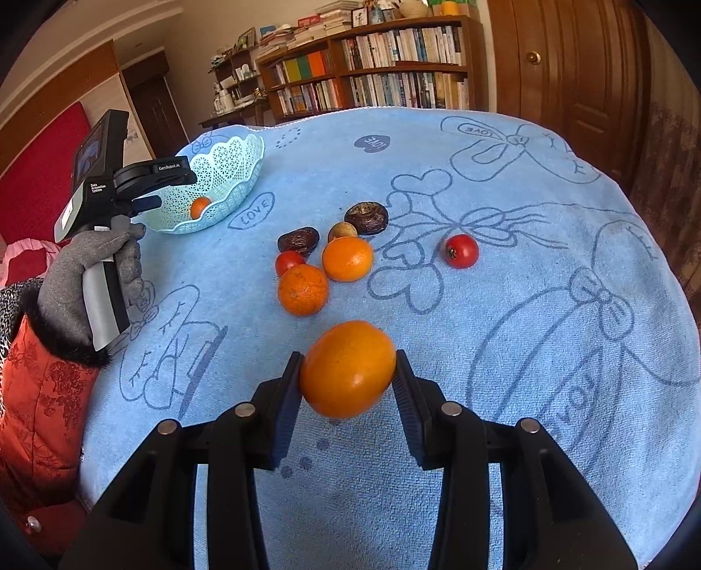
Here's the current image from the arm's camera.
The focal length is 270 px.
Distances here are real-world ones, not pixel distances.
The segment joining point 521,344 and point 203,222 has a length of 0.37 meters.
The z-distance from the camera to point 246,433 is 0.07 meters.
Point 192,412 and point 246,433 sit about 0.14 meters from each other.
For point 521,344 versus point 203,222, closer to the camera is point 521,344.
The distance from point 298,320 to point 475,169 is 0.29 meters.
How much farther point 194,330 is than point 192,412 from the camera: 0.06 meters.
